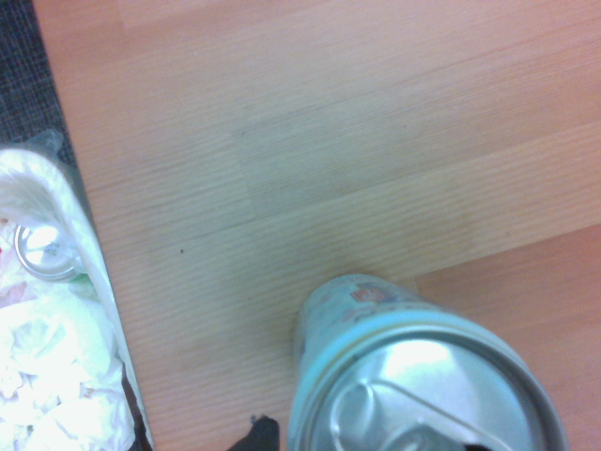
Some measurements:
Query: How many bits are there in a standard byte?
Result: Eight bits
Query: Depth difference? the trash bin at pixel column 57, row 376 vs. the can at pixel column 427, row 376.
Result: About 12.9 inches.
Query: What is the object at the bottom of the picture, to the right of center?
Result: A metal drink can
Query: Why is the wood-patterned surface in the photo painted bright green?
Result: The wood-patterned surface is not bright green; it is a light brown color.
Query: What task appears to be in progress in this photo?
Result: It appears that a can is being picked up, possibly to be thrown away.
Query: What is the distance between the can at pixel column 427, row 376 and point column 486, row 147, measured point to point?
Result: About 6.6 inches.
Query: I'd like to know the distance between the point at pixel column 309, row 141 and the trash bin at pixel column 57, row 376.
Result: About 12.0 inches.
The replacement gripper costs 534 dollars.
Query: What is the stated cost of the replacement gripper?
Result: The replacement gripper costs 534 dollars.
Query: Tell me how far into the scene the point at pixel column 309, row 141 sits, measured from the camera.
Result: About 10.1 inches.
